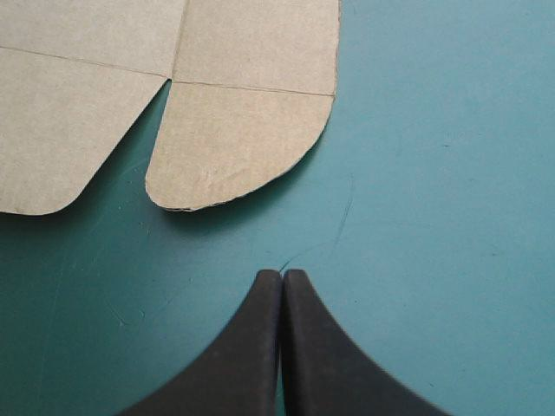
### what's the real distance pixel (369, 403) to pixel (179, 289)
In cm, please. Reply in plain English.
About 16.5 cm, straight-line.

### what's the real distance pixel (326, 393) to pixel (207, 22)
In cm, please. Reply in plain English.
About 24.4 cm, straight-line.

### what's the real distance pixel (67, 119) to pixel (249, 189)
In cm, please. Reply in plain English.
About 11.0 cm, straight-line.

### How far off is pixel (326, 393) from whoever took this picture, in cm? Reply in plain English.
I'd estimate 6.5 cm.

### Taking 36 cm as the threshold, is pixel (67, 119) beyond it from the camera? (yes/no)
no

